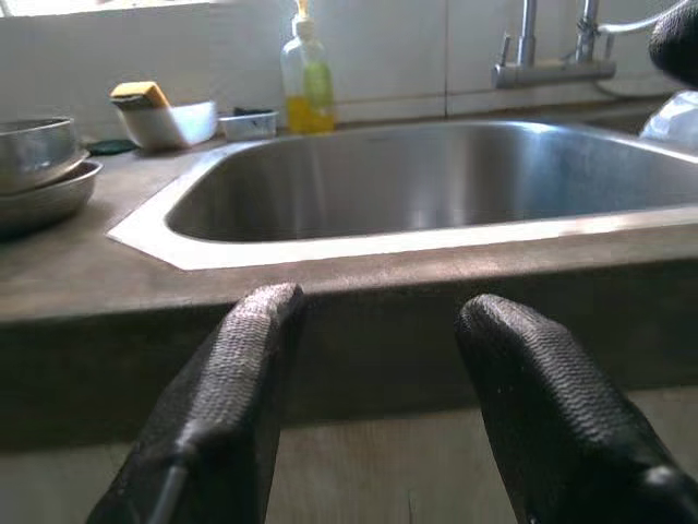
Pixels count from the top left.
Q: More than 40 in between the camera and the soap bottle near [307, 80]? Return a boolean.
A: False
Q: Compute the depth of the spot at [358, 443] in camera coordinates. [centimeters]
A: Approx. 25.1 cm
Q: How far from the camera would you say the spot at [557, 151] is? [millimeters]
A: Approx. 555 mm
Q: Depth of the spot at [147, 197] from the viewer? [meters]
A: Approx. 0.380 m
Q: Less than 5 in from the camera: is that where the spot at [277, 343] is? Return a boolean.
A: True
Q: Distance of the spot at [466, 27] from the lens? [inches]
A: Approx. 26.0 in
